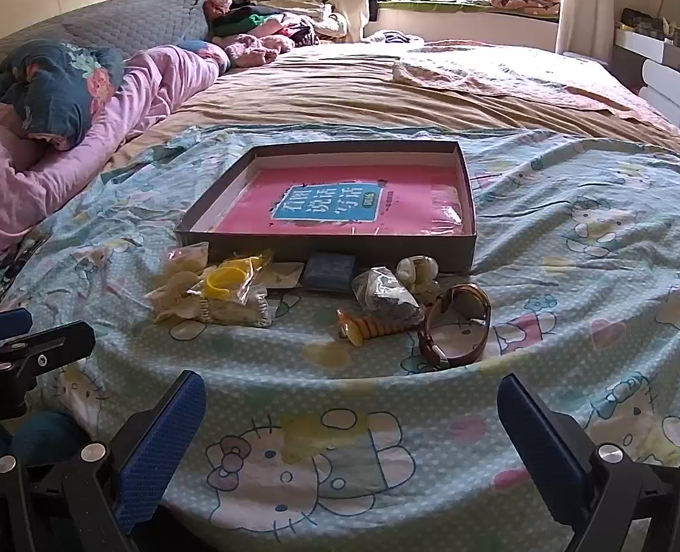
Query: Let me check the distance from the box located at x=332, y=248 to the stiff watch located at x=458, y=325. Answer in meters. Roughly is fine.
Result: About 0.13 m
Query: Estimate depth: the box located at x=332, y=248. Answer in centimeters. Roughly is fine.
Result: About 32 cm
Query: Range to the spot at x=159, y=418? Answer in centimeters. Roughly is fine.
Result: About 9 cm
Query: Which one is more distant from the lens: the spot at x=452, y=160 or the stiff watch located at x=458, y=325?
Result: The spot at x=452, y=160
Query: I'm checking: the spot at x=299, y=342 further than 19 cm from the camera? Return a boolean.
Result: True
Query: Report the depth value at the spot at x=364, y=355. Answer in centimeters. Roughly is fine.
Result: About 26 cm
